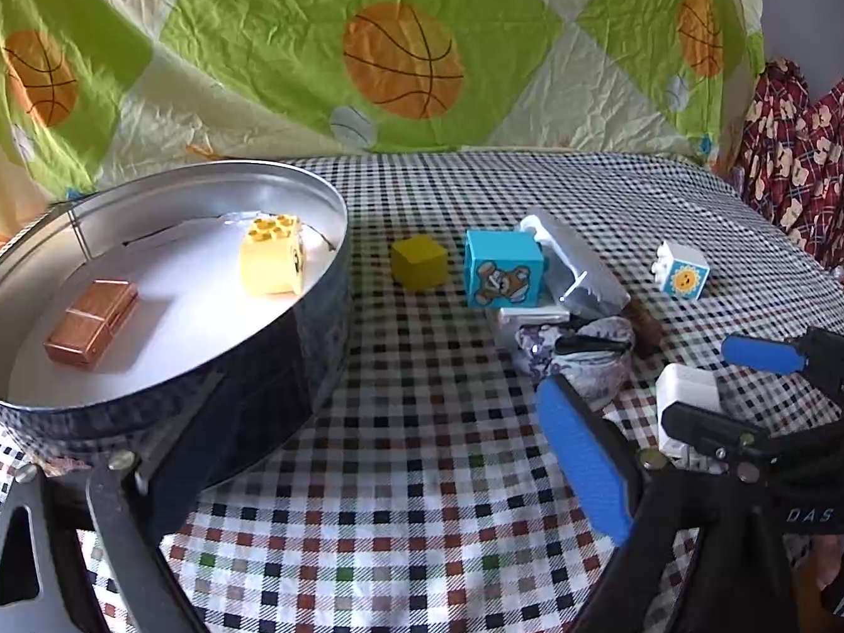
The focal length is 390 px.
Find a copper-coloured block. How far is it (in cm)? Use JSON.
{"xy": [92, 324], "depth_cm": 18.9}
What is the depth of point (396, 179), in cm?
43.1
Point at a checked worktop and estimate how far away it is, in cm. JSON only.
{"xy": [435, 472], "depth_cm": 14.8}
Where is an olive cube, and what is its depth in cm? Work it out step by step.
Pixel: (420, 261)
Edges: (415, 235), (424, 292)
Size in pixels = sqrt((424 - 415)**2 + (292 - 235)**2) = 58 px
Real size ~ 3.9 cm
Depth = focal length * real size / size in pixels = 390 * 3.9 / 58 = 26.2 cm
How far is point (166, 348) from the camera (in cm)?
20.0
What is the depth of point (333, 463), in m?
0.152
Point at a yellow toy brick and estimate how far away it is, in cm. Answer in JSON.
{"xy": [272, 255], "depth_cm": 22.1}
